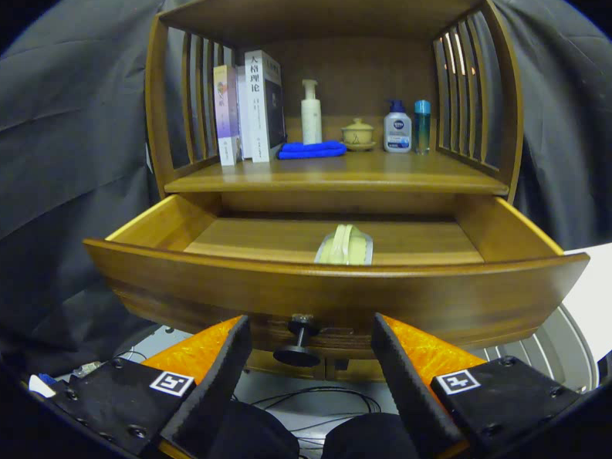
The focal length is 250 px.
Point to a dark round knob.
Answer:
(299, 342)

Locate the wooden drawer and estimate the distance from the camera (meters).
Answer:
(217, 285), 0.163 meters

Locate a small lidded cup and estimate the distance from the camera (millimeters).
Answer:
(358, 134), 496 millimeters

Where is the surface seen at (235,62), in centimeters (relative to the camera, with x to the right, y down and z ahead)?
(-19.9, -51.8, 52.3)

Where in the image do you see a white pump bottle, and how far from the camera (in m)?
(310, 115), 0.489 m

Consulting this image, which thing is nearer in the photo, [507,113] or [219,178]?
[507,113]

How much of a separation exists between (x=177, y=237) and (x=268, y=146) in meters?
0.26

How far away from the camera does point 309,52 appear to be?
49.3cm

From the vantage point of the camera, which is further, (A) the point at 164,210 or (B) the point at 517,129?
(A) the point at 164,210

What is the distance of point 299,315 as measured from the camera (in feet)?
0.53

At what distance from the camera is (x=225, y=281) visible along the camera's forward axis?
0.521 feet

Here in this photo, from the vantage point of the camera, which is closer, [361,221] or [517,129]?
[517,129]

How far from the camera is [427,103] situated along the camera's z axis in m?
0.43

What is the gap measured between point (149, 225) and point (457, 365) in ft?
1.19

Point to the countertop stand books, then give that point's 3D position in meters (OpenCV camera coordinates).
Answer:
(255,107), at (-0.099, -0.262, 0.419)

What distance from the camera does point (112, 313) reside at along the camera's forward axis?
27.22 inches

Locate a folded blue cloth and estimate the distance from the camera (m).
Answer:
[312, 150], 0.471 m

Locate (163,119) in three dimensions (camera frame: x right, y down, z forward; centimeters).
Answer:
(-23.5, -20.1, 32.7)

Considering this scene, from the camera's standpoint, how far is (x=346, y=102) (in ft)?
1.79

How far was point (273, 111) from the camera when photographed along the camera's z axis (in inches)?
18.64

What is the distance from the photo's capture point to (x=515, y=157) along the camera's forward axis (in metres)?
0.23

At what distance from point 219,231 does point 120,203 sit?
0.61 meters
